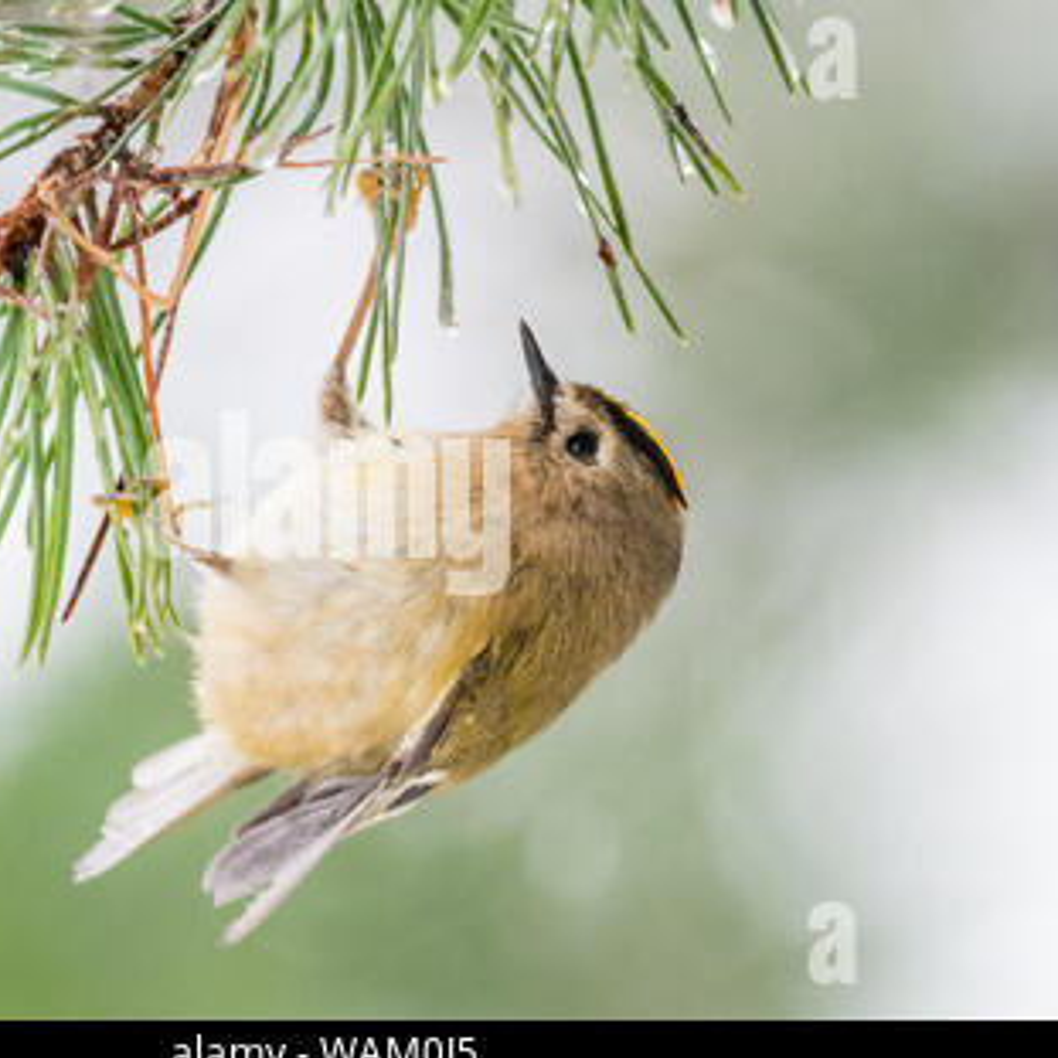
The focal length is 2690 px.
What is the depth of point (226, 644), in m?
0.280
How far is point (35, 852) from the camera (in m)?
0.352
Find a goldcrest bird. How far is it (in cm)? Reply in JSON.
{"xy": [409, 624], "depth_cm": 27.1}
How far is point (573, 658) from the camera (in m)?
0.280
